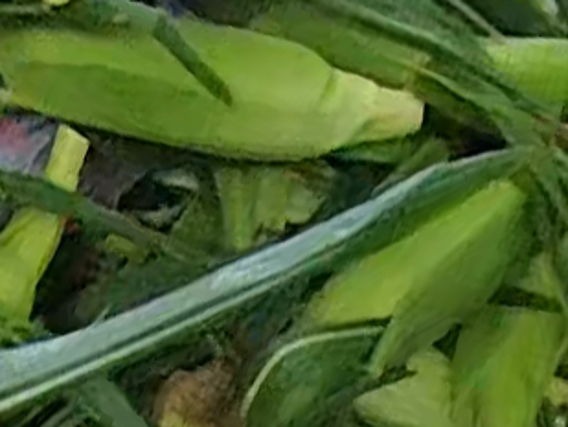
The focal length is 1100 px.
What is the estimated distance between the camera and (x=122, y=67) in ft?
1.74

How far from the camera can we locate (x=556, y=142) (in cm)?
60.3

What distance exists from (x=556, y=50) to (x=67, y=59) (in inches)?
11.01

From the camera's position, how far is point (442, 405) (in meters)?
0.58

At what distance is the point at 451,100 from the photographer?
0.60m

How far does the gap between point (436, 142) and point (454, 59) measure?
0.05 meters

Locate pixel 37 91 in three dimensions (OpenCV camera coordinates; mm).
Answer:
(-124, -62, 546)

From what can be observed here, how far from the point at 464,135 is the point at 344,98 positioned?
0.07m

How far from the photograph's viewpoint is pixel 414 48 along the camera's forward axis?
61.1cm

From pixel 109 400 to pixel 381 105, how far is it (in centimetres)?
23.7

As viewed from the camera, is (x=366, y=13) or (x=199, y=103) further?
(x=366, y=13)

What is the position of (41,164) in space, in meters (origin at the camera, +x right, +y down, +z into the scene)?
(-0.120, -0.024, 0.537)

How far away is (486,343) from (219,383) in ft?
0.56

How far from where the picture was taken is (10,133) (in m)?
0.54

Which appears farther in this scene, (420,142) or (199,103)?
(420,142)

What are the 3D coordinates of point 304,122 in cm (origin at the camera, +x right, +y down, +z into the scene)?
(1.1, -5.0, 60.4)

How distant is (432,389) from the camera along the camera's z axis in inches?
23.08

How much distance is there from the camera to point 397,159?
2.046 feet

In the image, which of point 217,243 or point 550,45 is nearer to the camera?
point 217,243

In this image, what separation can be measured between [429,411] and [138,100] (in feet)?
0.73

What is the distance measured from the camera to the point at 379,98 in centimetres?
61.0
